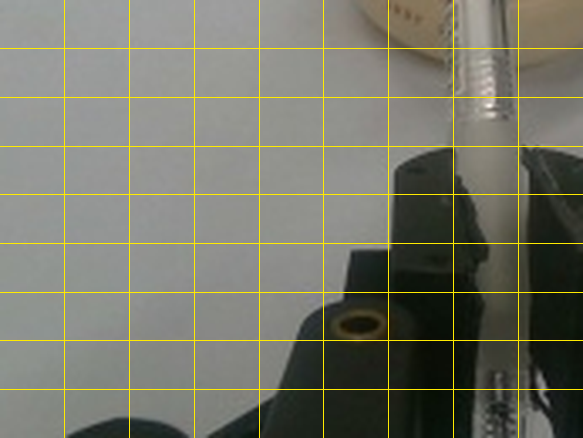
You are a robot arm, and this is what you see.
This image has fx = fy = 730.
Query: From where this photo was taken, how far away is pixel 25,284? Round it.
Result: Roughly 21 cm from the viewpoint.
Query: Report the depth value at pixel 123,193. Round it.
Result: Looks like 23 cm.
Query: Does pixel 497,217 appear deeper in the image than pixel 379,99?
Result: no
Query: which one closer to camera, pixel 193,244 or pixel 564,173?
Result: Should be pixel 564,173.
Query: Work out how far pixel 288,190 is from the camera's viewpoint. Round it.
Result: Looks like 22 cm.
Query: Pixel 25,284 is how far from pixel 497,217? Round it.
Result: They're about 15 cm apart.
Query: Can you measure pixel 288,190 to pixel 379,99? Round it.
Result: approx 5 cm
